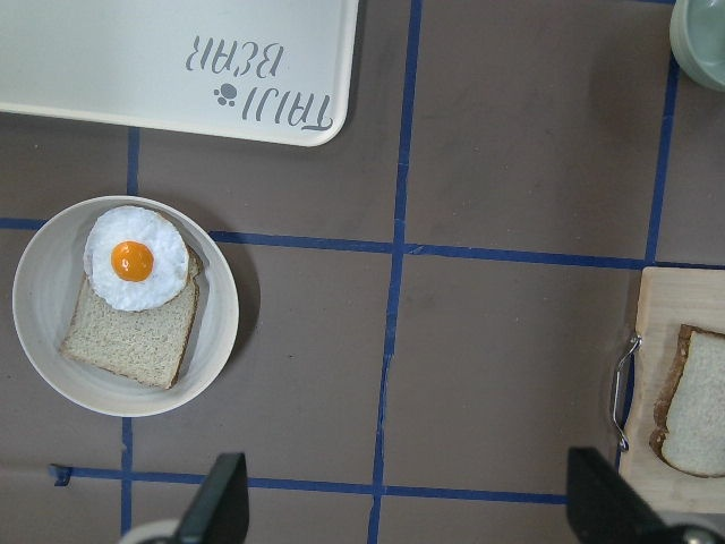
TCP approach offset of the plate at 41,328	12.4in
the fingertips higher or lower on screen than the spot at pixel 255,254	lower
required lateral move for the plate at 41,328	left
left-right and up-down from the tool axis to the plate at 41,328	left by 12.1in, down by 1.1in
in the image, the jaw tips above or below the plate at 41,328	below
